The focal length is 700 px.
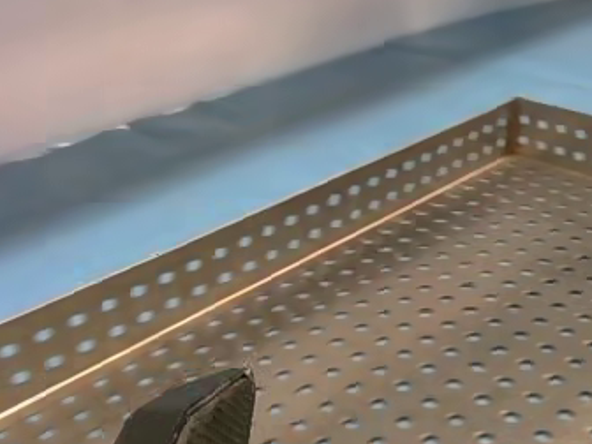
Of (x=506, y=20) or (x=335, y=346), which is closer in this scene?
(x=335, y=346)

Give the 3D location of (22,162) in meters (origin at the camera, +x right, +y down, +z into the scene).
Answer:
(-0.205, -0.043, 0.563)

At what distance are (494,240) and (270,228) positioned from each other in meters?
0.120

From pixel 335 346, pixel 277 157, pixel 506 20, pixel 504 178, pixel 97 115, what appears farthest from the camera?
pixel 506 20

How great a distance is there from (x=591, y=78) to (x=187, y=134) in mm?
346

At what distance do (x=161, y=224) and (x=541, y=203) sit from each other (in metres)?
0.231

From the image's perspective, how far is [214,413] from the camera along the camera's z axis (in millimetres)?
88

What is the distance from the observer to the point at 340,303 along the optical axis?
0.333 metres

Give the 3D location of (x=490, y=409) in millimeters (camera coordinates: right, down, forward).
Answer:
(75, 72, 256)

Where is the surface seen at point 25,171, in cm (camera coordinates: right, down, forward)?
(-19.6, -3.5, 54.2)

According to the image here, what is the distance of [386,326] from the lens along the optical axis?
0.313 m

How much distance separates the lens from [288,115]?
0.593m

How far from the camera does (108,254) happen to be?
418 millimetres

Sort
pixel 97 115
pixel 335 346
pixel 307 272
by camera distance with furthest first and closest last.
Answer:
1. pixel 97 115
2. pixel 307 272
3. pixel 335 346

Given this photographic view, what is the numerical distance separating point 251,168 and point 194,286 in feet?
0.605

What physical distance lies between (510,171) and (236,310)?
20.6 cm

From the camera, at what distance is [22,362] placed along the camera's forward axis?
29.5 centimetres

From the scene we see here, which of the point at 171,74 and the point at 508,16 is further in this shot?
the point at 508,16

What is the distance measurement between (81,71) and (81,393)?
36.3 cm

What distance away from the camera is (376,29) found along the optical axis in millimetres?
750

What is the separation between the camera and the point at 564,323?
11.68 inches

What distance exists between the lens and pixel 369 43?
0.751 meters

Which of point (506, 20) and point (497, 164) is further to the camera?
point (506, 20)
